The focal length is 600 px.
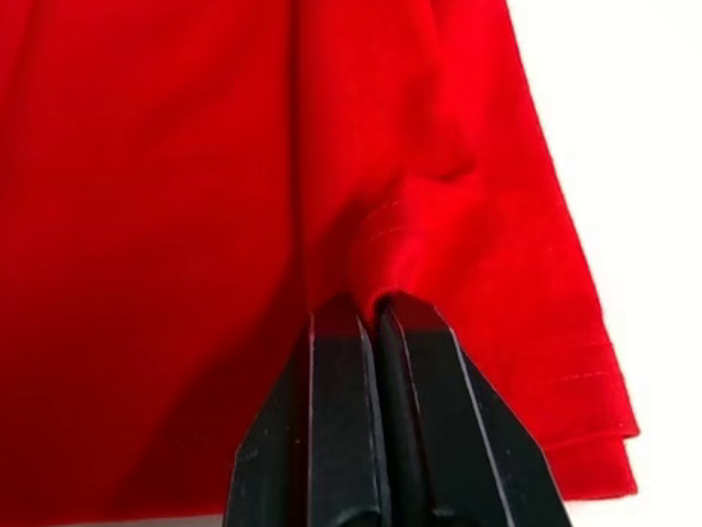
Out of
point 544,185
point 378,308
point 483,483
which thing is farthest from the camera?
point 544,185

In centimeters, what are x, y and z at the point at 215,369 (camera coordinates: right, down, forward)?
(-2.2, 1.7, 9.7)

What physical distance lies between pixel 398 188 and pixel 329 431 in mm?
57

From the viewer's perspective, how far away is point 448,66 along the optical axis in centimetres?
12.9

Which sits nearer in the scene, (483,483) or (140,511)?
(483,483)

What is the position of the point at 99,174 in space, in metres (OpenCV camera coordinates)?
(-0.048, -0.017, 0.111)

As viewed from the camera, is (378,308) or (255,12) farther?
(255,12)

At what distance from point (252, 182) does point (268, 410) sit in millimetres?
58

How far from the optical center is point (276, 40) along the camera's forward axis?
13.1 cm

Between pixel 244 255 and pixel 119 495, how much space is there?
43 millimetres

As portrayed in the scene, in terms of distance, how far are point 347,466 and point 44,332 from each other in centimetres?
6.2

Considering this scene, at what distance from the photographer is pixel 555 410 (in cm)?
10.1

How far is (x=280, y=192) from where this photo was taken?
0.112 meters

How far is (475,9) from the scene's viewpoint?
139mm

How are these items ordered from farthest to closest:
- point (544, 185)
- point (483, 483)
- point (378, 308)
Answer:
point (544, 185) → point (378, 308) → point (483, 483)

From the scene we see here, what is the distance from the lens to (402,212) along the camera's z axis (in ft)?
0.343

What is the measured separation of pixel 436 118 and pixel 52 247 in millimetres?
77

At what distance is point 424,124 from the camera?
0.393 ft

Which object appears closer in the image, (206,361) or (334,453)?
(334,453)

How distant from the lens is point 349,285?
0.097 m

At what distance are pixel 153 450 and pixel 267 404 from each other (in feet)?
0.114

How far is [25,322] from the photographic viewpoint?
9.6cm

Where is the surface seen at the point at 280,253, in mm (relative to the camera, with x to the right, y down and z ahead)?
(-13, -2, 107)
